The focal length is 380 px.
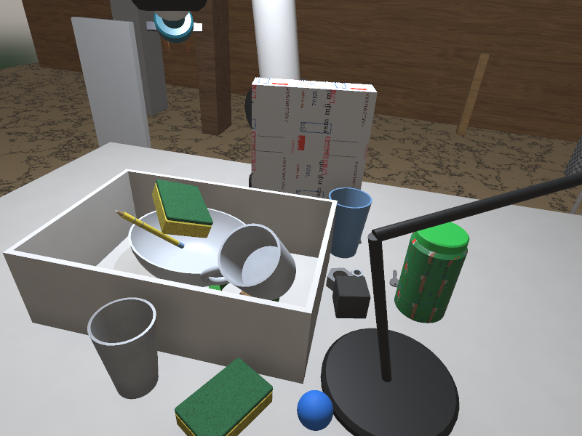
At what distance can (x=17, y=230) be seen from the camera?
700mm

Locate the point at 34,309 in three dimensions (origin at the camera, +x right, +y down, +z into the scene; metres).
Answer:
(-0.341, 0.122, 0.501)

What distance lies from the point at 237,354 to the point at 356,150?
39.1 centimetres

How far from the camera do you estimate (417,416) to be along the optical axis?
415 mm

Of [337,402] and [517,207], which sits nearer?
[337,402]

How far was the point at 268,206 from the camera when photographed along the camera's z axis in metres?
0.642

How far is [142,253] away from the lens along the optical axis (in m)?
0.551

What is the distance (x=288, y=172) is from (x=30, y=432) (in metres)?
0.499

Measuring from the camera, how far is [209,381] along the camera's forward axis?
425 mm

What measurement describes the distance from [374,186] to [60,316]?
2.339 ft

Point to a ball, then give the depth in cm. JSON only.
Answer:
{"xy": [315, 410], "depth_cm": 39.5}

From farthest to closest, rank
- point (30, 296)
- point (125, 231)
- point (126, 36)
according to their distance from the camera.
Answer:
point (126, 36) > point (125, 231) > point (30, 296)

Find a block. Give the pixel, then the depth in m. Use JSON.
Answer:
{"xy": [351, 297], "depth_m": 0.535}

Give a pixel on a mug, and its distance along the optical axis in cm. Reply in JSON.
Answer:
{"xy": [253, 263], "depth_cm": 51.2}

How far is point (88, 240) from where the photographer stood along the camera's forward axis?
593 mm

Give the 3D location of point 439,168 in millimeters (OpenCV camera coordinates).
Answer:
(1070, -360, 2721)

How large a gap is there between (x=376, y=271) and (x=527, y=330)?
0.364m

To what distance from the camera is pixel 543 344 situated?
0.536m

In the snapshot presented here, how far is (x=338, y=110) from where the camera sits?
62.2 cm

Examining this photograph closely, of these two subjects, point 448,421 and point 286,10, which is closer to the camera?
point 448,421

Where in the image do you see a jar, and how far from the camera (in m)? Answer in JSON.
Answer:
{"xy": [431, 272], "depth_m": 0.505}
